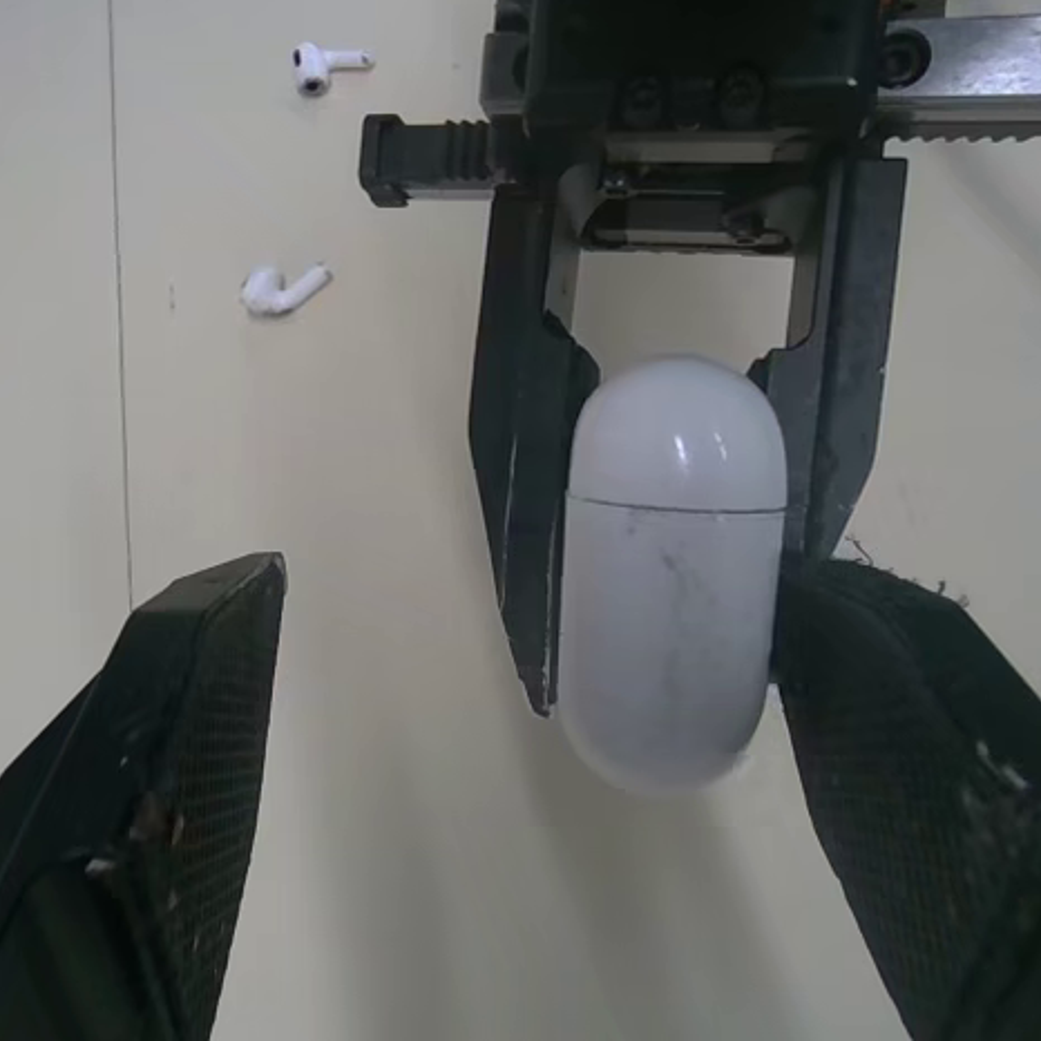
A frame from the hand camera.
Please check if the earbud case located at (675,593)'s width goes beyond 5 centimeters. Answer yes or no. no
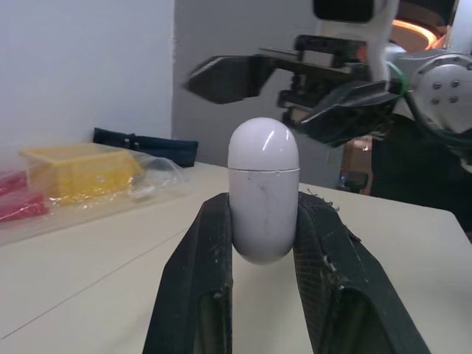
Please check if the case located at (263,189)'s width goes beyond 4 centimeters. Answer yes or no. no
